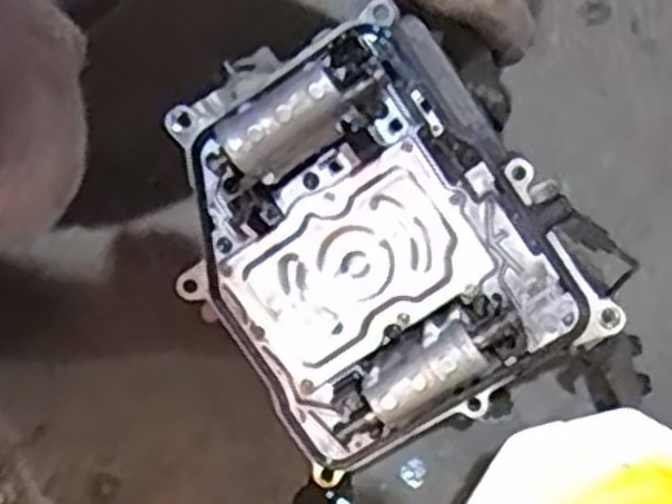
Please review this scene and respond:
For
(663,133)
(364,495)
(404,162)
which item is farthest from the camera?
(663,133)

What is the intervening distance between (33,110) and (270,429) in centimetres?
41.2

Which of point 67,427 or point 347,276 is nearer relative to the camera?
point 347,276

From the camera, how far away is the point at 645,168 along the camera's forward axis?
707 mm

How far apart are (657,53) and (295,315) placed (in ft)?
1.263

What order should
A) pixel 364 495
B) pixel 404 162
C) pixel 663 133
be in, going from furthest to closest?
pixel 663 133 → pixel 364 495 → pixel 404 162

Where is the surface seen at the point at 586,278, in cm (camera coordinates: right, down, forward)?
(14.6, 1.5, 54.8)

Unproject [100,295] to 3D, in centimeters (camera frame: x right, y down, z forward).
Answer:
(-16.5, 3.1, 68.8)

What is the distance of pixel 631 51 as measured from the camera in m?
0.741

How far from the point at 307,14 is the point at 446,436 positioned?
0.347 m

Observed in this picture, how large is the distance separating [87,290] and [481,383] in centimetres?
29.8

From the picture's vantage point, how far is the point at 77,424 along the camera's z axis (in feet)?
2.165

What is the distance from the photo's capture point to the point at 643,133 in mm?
717

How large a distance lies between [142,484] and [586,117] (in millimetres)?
421

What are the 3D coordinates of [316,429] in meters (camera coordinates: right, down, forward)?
(-0.011, 0.104, 0.562)

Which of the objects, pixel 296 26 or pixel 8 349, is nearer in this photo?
pixel 8 349

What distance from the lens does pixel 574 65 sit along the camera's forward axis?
2.447ft

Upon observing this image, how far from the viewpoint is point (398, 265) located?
0.532 m

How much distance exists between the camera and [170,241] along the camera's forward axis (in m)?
0.700

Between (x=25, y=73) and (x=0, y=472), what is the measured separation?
45.9 centimetres

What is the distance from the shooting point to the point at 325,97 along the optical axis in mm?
484

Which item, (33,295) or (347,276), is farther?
(33,295)

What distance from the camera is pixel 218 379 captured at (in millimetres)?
662
